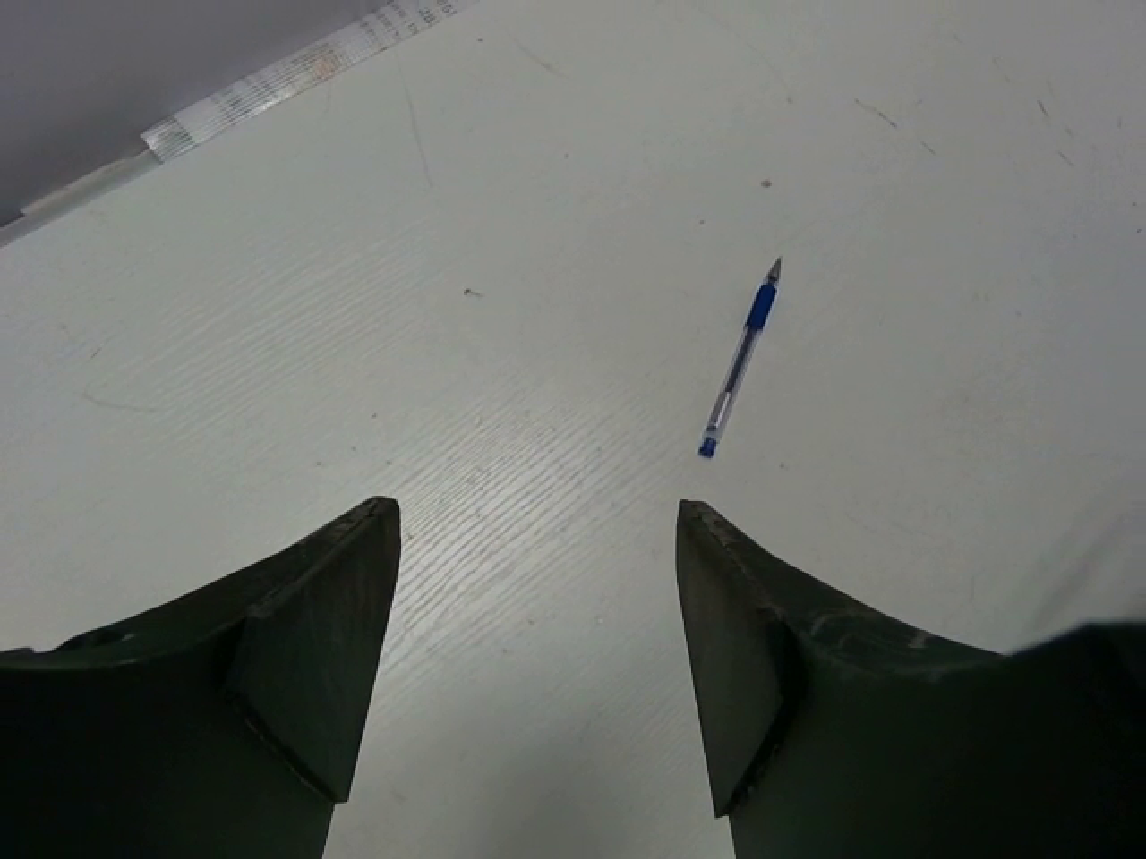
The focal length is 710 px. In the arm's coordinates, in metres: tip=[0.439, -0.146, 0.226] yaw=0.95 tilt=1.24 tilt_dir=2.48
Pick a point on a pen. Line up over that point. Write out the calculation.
Pen: at (765, 294)
Going straight down, the gripper lands at: (493, 616)
Error right in the picture ≈ 0.154 m
Error up in the picture ≈ 0.190 m
Picture right, in the arm's axes = (cos(yaw), sin(yaw)) = (cos(0.95), sin(0.95)) = (0.582, 0.813)
Picture up, in the arm's axes = (-sin(yaw), cos(yaw)) = (-0.813, 0.582)
Move = error right · picture right + error up · picture up = 0.154 · (0.582, 0.813) + 0.190 · (-0.813, 0.582) = (-0.065, 0.236) m
New position = tip + move = (0.439, -0.146) + (-0.065, 0.236) = (0.374, 0.090) m
Distance to move = √((-0.065)² + 0.236²) = 0.245 m
Lined up already (within 0.02 m)? 0.245 ≥ 0.02, so no
